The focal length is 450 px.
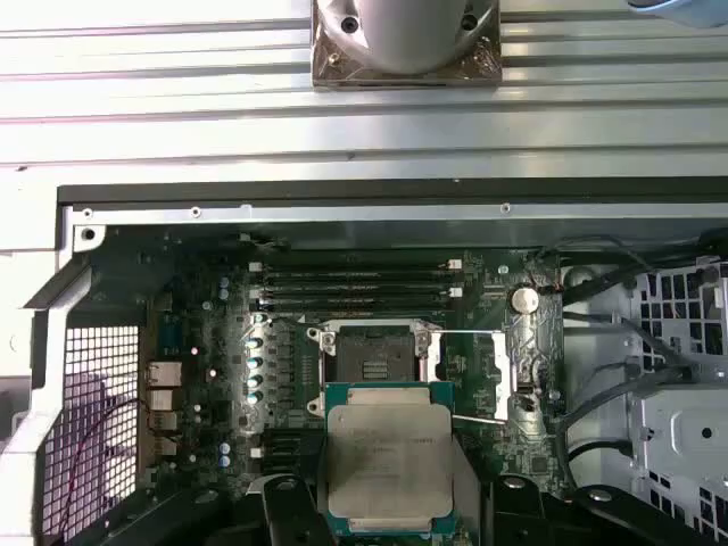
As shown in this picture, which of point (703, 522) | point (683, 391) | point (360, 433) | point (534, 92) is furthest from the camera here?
point (534, 92)

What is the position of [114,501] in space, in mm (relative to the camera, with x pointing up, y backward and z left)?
(-138, -277, 153)

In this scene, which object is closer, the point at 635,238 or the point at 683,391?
the point at 683,391

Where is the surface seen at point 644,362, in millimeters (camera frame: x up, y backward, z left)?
(-64, -340, -215)

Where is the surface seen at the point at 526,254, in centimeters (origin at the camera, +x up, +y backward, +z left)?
(1.8, -34.6, -12.6)

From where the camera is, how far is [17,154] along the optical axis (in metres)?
0.38

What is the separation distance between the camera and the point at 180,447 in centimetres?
33.0

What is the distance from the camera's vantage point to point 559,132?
0.37m

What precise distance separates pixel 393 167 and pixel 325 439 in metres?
0.27

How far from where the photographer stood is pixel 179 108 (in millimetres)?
386

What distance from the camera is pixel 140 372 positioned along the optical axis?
1.020ft

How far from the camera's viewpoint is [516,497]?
104 millimetres

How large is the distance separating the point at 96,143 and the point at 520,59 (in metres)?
0.37

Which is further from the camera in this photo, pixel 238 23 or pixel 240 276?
pixel 238 23

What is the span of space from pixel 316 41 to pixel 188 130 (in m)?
0.13

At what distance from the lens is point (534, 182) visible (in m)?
0.20

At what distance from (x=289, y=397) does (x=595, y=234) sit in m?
0.25

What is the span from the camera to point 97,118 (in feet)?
1.26

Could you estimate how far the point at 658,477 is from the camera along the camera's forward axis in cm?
32.5

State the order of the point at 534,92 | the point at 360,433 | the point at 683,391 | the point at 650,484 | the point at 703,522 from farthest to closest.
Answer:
1. the point at 534,92
2. the point at 650,484
3. the point at 703,522
4. the point at 683,391
5. the point at 360,433

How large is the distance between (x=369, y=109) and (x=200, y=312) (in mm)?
216

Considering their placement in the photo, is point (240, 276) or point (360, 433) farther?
point (240, 276)

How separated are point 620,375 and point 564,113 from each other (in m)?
0.22
